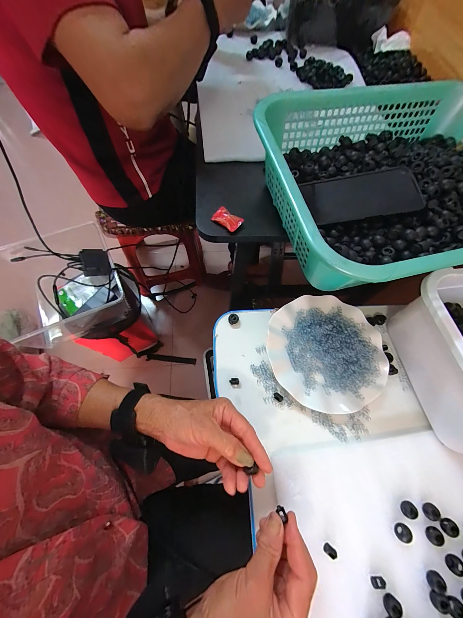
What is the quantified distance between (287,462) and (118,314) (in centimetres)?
61.1

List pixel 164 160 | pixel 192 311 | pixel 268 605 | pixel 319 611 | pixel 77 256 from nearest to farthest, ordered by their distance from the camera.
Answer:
1. pixel 268 605
2. pixel 319 611
3. pixel 164 160
4. pixel 77 256
5. pixel 192 311

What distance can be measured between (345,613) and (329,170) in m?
0.562

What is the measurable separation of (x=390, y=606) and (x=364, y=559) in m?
0.043

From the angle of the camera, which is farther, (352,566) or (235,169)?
(235,169)

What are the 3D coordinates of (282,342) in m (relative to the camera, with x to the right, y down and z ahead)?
(0.084, 0.054, 0.371)

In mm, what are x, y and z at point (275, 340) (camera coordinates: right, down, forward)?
(72, 51, 368)

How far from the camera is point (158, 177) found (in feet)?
1.913

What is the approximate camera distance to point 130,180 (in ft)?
1.953

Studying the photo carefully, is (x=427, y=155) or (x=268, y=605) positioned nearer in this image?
(x=268, y=605)

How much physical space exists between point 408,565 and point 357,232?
0.420m

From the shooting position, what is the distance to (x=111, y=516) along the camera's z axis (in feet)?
0.944

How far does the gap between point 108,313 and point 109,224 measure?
0.296 m

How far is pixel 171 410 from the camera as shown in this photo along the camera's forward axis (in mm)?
277

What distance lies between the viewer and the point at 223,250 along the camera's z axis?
1.248 metres

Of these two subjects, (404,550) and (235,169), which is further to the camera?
(235,169)

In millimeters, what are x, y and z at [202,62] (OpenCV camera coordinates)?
(-49, -422, 387)

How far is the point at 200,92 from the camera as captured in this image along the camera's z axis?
1.515 ft

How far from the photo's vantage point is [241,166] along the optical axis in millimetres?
400

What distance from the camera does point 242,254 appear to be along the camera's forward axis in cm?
108.1

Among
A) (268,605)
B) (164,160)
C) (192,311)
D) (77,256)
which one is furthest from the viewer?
(192,311)

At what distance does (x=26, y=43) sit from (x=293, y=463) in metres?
0.718

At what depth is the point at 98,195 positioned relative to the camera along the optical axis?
1.996 feet
